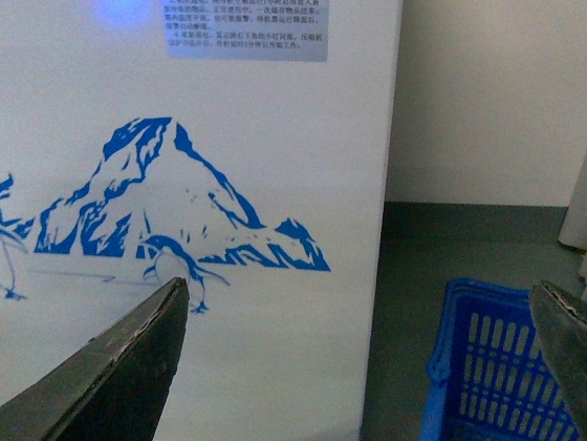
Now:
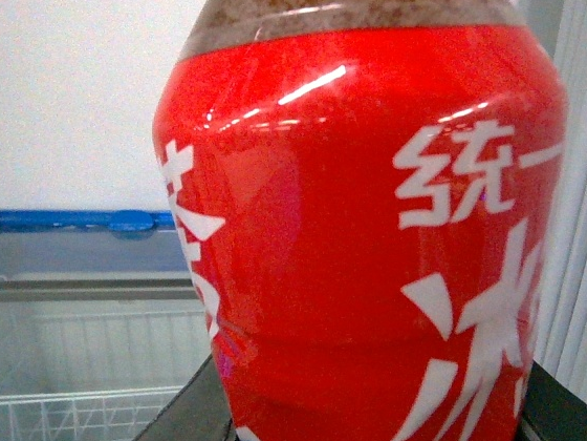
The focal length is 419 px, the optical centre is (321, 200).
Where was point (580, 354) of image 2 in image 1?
out of view
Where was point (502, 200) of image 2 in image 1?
out of view
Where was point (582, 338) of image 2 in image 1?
out of view
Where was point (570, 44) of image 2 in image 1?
out of view
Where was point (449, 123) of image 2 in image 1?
out of view
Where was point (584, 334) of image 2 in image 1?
out of view
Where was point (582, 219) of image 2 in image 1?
out of view
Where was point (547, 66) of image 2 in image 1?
out of view
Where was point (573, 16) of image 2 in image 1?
out of view
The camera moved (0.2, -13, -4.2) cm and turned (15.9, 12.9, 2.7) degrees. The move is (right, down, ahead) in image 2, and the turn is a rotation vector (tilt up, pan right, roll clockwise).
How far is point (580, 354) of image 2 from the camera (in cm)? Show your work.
Match in image 1: out of view, so can't triangulate
Depth by eye ≈ 60.5 cm
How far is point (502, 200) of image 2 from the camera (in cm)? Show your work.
Match in image 1: out of view, so can't triangulate
Depth by eye ≈ 6.0 cm
